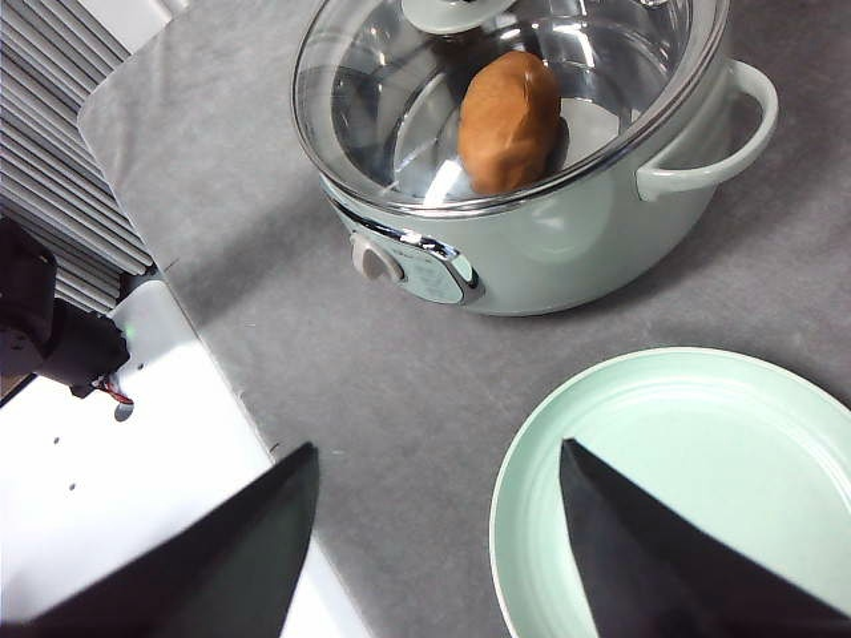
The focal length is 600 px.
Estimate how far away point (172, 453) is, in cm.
45.9
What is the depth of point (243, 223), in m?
0.533
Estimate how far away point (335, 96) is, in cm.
37.7
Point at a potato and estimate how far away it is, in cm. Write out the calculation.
Position in the image: (512, 103)
Opposite edges: (461, 120), (557, 126)
Size in the image = √((557 − 461)² + (126 − 120)²) = 96 px
True size ≈ 6.1 cm
Distance from the camera = focal length × true size ÷ size in the image = 600 × 6.1 ÷ 96 = 38.1 cm
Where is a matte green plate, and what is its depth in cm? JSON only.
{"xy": [725, 435], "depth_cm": 32.5}
